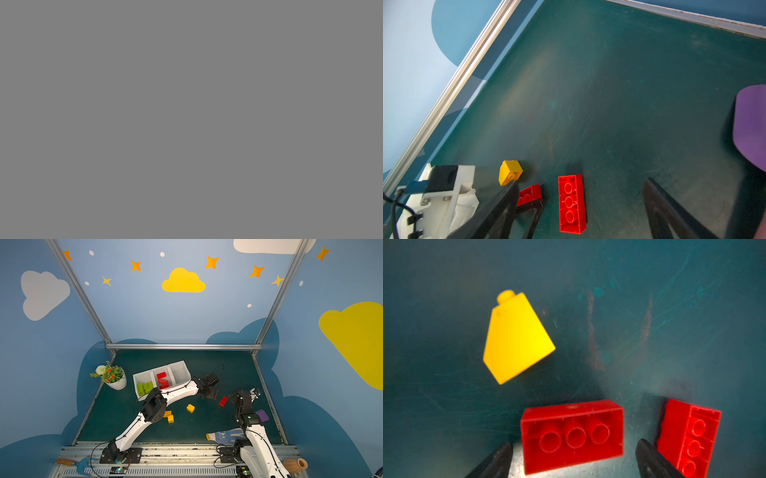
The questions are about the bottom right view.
Need the vertical delta between the gripper's pointing axis and the upside-down red lego near 572,435 in gripper coordinates.
Answer:
up: 13 millimeters
how do i move the hand so it points straight at the yellow sloped lego near 515,338, left/right and up/down
Answer:
left: 26 millimeters, then up: 71 millimeters
